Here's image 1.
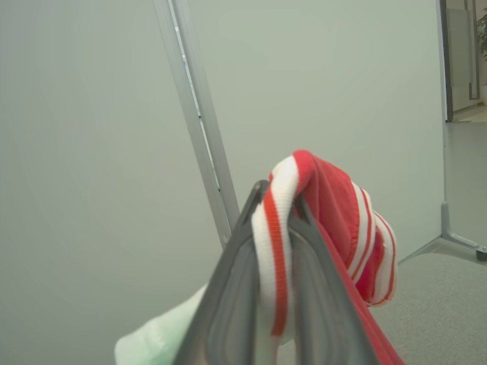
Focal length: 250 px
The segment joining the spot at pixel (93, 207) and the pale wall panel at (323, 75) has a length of 0.699 metres.
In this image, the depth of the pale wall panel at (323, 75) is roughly 0.722 metres.
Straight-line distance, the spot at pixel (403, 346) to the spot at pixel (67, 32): 0.860 metres.
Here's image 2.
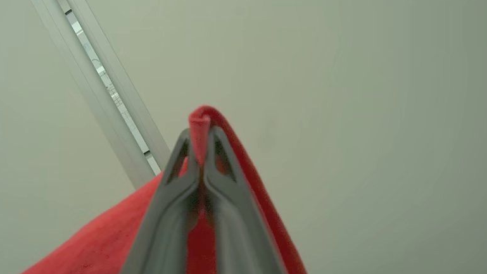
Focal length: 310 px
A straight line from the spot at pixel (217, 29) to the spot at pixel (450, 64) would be 0.358 metres long.
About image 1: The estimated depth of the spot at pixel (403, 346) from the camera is 0.411 metres.
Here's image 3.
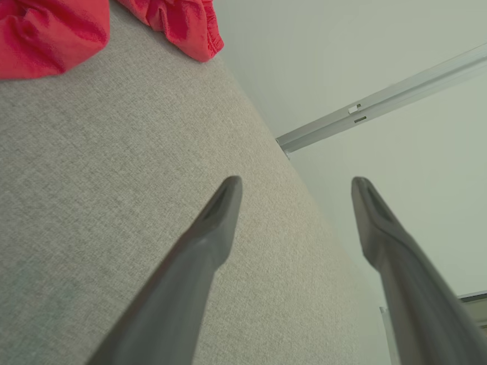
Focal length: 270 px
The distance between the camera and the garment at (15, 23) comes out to 0.154 metres.
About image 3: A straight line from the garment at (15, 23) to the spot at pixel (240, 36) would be 0.590 metres long.
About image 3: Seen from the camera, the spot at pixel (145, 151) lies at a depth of 0.217 metres.
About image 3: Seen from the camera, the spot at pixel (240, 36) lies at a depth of 0.663 metres.
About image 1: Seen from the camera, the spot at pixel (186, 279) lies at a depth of 0.666 metres.
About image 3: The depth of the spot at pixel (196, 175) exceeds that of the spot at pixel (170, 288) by 0.187 metres.
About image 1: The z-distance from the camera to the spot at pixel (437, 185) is 1.009 metres.
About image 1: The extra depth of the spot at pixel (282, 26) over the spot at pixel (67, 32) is 0.157 metres.
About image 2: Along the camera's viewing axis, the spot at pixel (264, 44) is 0.507 metres out.
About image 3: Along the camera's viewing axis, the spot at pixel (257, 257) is 0.290 metres out.
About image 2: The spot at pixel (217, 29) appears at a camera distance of 0.503 metres.
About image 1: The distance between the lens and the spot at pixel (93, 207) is 0.564 metres.
